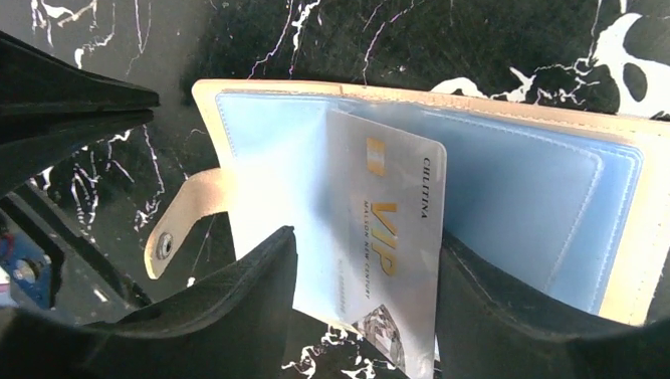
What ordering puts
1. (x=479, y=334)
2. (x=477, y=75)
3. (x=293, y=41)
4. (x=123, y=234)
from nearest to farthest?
1. (x=479, y=334)
2. (x=477, y=75)
3. (x=293, y=41)
4. (x=123, y=234)

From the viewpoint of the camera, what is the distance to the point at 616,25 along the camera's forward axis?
0.336 ft

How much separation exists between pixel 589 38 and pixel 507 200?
0.162 feet

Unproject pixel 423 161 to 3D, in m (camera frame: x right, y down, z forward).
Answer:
(0.027, -0.008, 0.129)

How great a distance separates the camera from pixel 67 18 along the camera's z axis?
21.4 centimetres

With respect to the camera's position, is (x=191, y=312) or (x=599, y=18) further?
(x=599, y=18)

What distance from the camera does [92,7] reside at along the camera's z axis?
0.663ft

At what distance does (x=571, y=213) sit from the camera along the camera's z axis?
0.119 meters

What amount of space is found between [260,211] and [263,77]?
5.5 centimetres

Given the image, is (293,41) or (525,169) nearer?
(525,169)

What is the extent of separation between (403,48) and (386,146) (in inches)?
1.21

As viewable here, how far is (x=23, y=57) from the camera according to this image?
0.396 ft

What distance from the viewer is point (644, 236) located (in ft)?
0.375

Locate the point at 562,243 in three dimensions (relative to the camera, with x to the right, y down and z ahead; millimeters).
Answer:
(67, 16, 123)

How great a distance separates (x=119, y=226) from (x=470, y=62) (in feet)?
0.727

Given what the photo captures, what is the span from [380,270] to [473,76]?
0.074 m

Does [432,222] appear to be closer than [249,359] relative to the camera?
No

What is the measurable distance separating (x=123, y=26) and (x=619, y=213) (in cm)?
20.6

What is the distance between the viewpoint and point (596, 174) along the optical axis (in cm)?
11.1

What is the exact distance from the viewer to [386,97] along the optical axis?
0.140 m

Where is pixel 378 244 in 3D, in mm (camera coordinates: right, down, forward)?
(15, 19, 153)

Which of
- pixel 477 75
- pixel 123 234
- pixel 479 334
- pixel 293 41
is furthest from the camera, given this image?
pixel 123 234

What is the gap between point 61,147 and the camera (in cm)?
14.3
